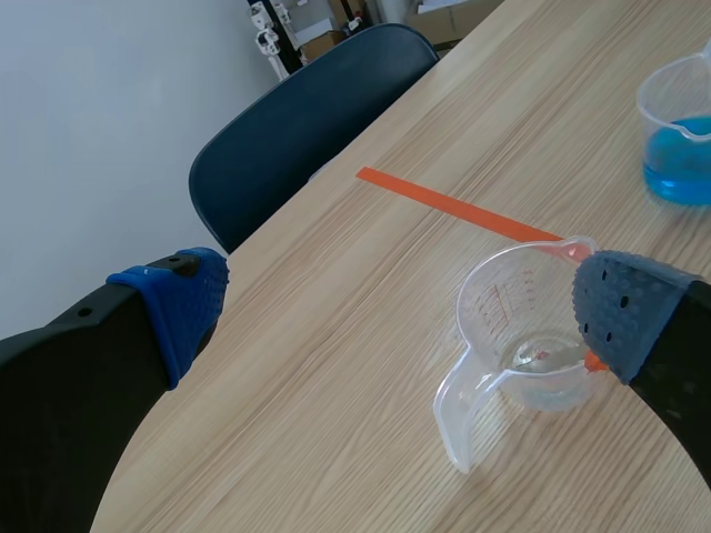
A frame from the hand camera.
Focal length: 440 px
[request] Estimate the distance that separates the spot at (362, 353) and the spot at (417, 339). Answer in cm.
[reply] Around 5.0 cm.
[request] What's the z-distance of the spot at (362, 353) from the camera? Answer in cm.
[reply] That's 38.6 cm.
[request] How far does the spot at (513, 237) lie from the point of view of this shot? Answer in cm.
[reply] 40.0 cm, roughly.
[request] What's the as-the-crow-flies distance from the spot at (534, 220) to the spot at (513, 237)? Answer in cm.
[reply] They're about 2.7 cm apart.
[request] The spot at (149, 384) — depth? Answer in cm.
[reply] Its depth is about 8.9 cm.
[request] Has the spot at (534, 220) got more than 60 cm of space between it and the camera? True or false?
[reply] False
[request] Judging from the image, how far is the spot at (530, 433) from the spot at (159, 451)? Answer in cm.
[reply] 32.8 cm or so.
